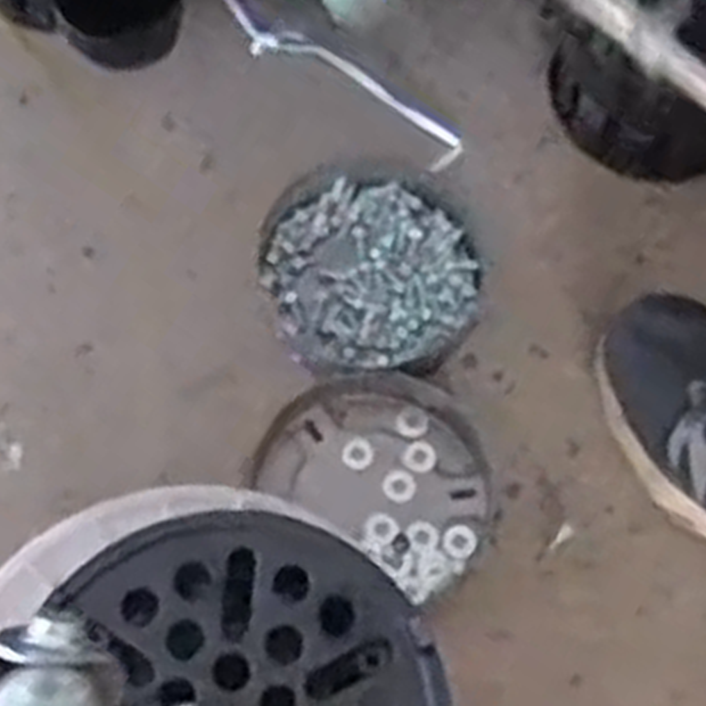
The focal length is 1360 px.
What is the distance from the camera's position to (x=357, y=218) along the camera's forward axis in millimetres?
820

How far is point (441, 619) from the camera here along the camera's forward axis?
2.405ft

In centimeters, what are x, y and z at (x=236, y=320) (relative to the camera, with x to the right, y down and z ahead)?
(-6.9, -2.0, 80.6)

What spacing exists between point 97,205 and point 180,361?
0.387ft

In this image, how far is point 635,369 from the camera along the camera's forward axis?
0.761m

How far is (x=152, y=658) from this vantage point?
43.1cm

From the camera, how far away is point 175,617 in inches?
17.17

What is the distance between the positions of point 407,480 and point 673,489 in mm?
147

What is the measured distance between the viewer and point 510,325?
0.809m

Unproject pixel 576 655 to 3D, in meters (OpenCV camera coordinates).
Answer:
(0.119, 0.161, 0.734)

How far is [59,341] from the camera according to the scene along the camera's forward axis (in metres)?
0.800

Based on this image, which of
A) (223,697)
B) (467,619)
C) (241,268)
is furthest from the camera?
(241,268)

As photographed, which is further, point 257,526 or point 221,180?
point 221,180

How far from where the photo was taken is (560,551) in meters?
0.759

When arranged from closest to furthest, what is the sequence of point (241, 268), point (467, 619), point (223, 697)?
point (223, 697), point (467, 619), point (241, 268)

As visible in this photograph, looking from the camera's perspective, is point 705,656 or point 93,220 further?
point 93,220

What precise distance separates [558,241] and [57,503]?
0.335 m

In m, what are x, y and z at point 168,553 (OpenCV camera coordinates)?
(-0.059, 0.064, 0.441)

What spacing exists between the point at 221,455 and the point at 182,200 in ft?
0.565

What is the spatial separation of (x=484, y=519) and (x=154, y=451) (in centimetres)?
18.9

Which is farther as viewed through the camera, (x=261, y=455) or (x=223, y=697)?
(x=261, y=455)

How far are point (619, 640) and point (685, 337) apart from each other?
0.550 ft

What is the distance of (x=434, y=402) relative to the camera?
776 mm
